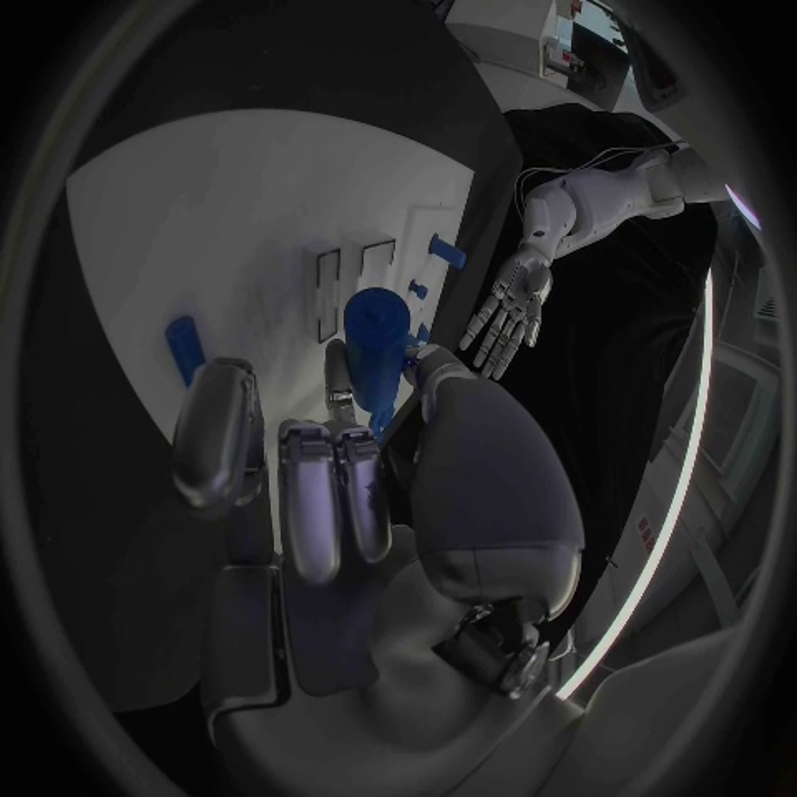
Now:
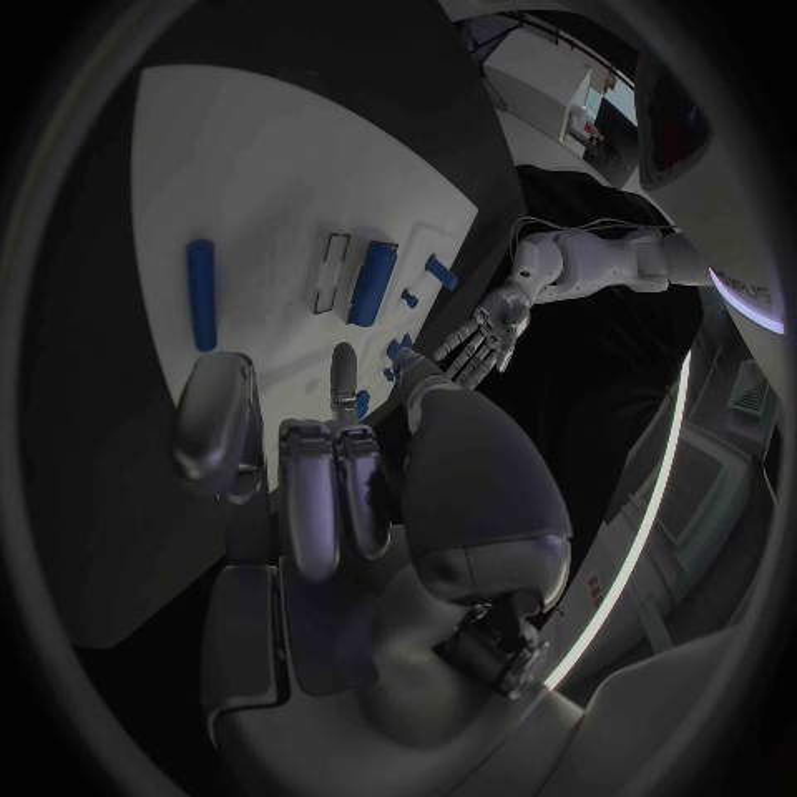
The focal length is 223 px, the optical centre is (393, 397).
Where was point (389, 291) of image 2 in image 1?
[394, 289]
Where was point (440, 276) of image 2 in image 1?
[446, 255]
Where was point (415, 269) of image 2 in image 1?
[419, 257]
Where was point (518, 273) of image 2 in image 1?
[532, 234]
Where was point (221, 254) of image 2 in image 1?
[204, 323]
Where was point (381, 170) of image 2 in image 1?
[360, 164]
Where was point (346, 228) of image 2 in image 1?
[334, 242]
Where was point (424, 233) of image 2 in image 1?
[421, 215]
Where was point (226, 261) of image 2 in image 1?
[212, 327]
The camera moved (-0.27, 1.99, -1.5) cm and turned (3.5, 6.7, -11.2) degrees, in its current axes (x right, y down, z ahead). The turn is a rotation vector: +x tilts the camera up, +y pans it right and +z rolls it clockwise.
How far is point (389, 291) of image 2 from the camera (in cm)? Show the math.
Same point in image 1: (394, 289)
Lens distortion: too large to triangulate
Depth by eye ≈ 25.8 cm
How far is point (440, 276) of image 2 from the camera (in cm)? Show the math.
Same point in image 1: (446, 255)
Lens distortion: too large to triangulate
Depth by eye ≈ 26.9 cm
